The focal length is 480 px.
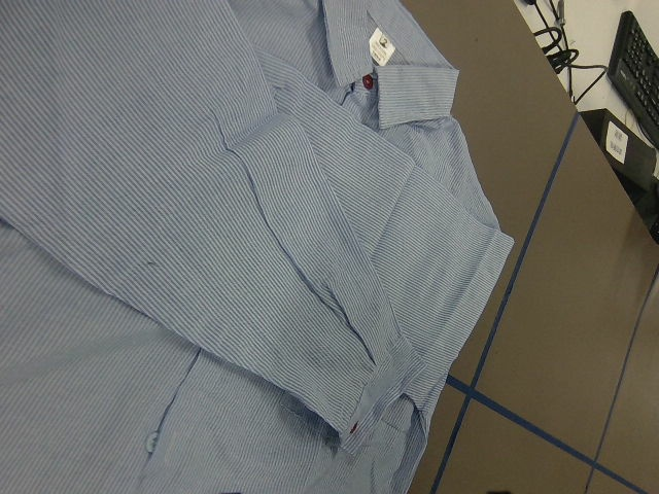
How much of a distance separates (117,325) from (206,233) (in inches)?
3.22

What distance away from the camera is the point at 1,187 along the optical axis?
257 mm

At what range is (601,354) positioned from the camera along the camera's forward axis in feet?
2.481

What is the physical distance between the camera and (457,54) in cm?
48.5

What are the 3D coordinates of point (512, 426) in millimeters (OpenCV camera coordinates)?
(232, 226, 610)

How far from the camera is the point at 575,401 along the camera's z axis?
2.338ft

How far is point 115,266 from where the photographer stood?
0.971 ft

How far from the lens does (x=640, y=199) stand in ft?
3.061

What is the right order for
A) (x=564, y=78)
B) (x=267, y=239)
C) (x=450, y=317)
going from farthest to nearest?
(x=564, y=78) → (x=450, y=317) → (x=267, y=239)

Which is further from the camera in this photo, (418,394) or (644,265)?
(644,265)

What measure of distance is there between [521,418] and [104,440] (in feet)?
1.691

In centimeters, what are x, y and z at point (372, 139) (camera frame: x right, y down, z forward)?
(3.7, -9.6, 41.5)

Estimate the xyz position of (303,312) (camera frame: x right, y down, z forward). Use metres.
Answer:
(-0.022, 0.051, 0.390)

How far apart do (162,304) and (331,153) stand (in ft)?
0.582

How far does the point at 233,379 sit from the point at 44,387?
12.3cm

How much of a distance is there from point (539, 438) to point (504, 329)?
7.71 inches

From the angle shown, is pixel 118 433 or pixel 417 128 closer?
pixel 118 433

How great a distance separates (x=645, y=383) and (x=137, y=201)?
96.1cm

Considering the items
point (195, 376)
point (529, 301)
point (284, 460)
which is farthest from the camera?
point (529, 301)

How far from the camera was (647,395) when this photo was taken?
2.943 feet

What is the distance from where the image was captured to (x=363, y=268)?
1.387 feet

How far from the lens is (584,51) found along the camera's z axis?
83.8 centimetres
